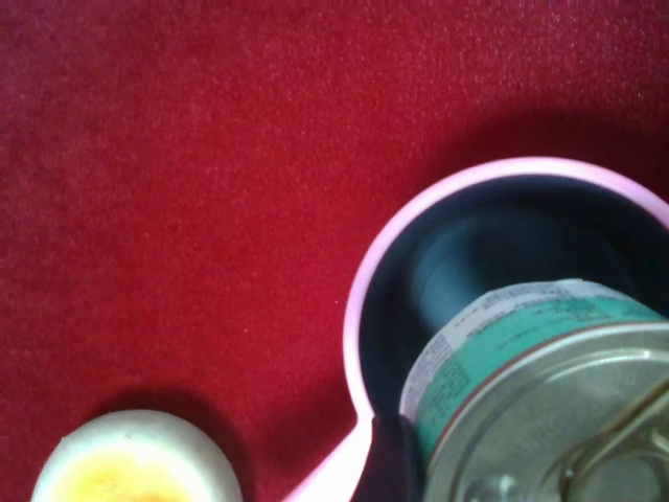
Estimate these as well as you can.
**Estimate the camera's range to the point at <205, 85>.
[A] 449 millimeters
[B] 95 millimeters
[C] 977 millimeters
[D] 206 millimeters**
[D]

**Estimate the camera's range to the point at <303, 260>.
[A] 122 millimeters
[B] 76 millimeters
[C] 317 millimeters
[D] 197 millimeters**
[D]

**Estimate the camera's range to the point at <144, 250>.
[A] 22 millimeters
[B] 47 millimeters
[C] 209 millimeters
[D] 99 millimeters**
[C]

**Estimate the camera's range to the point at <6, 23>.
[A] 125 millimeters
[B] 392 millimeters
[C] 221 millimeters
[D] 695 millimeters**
[C]

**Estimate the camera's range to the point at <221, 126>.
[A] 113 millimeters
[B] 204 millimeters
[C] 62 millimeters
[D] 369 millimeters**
[B]

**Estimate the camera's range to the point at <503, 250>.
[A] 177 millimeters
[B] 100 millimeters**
[A]

